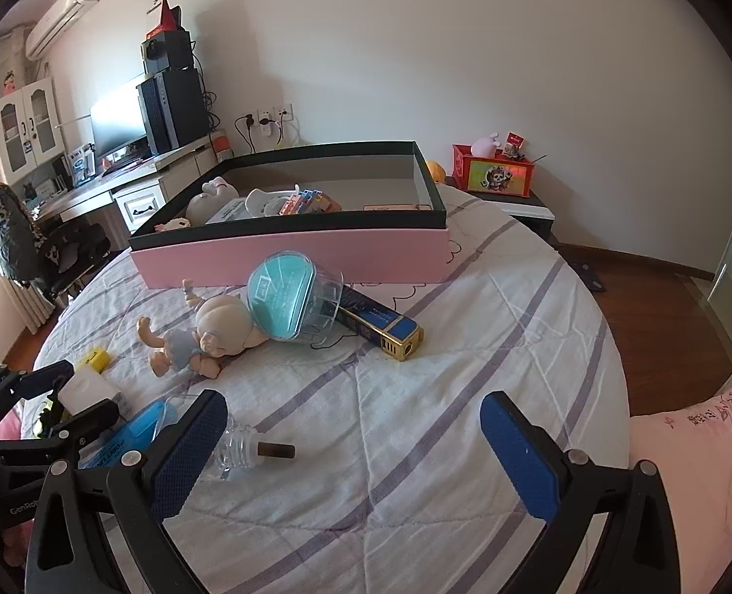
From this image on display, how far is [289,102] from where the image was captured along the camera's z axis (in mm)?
1156

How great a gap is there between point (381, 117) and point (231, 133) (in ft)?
2.383

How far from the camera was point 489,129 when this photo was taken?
1.164m

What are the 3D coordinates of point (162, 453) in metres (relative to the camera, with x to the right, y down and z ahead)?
(-0.056, 0.043, 0.061)

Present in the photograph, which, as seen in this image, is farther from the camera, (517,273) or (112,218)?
(112,218)

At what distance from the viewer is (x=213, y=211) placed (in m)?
0.300

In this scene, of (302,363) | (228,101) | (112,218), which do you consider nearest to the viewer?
(302,363)

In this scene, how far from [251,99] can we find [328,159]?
1165mm

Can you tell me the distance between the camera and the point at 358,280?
23.2cm

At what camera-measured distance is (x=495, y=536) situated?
0.300ft

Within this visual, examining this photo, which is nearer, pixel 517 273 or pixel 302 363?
pixel 302 363

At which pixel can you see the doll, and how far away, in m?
(200, 338), 0.169 m

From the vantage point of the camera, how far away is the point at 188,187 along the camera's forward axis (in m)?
0.306

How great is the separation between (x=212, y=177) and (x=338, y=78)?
1.081m

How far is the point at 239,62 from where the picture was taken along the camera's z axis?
3.302 ft

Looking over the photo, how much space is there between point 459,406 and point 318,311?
0.094m

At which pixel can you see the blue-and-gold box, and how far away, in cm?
(382, 323), 17.9 cm

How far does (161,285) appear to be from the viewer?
0.810ft

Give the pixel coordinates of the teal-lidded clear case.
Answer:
[291, 301]

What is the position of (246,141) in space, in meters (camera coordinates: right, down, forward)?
(-0.571, -0.768, 1.257)
